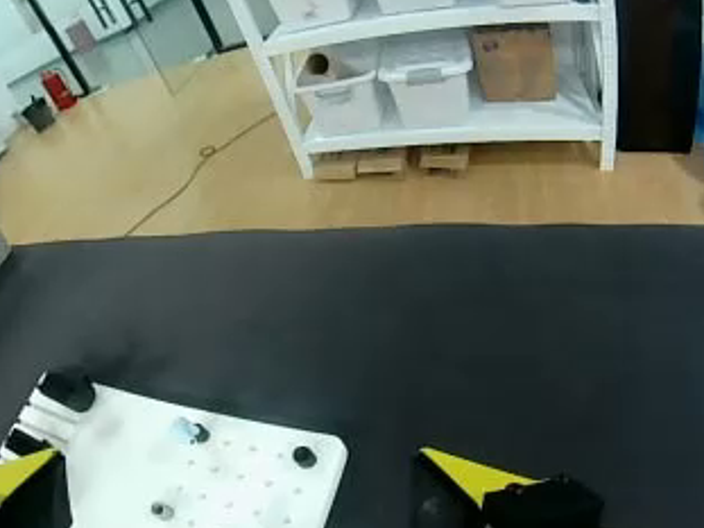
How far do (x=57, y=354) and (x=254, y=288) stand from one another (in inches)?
8.50

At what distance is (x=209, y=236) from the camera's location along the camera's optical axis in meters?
0.472

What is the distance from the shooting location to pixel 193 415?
0.313 meters

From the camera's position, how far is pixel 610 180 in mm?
1444

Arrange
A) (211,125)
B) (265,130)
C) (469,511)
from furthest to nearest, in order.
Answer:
(211,125), (265,130), (469,511)

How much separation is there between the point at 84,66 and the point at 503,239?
435.3cm

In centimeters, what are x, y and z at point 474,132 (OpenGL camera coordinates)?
(42.4, 44.0, -154.8)

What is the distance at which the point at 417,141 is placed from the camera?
1616mm

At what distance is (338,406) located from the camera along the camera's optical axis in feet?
0.987

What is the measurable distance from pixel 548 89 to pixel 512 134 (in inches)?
9.23

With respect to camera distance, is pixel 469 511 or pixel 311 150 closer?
pixel 469 511

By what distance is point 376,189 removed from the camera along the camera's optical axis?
5.614 feet

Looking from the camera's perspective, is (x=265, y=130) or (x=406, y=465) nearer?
(x=406, y=465)

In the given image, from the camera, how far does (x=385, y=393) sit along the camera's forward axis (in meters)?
0.299

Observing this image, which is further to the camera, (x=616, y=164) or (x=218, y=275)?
(x=616, y=164)

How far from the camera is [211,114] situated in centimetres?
256.9

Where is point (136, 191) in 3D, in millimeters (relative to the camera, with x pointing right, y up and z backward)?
(-1046, 371, -2179)

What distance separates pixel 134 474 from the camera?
11.27 inches

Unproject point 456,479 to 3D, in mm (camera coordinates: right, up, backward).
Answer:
(22, -41, -85)

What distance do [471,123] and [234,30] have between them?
2510 mm

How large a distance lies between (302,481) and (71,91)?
440.4 cm

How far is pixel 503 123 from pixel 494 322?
4.529ft

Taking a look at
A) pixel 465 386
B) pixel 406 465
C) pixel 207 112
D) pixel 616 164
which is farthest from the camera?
pixel 207 112
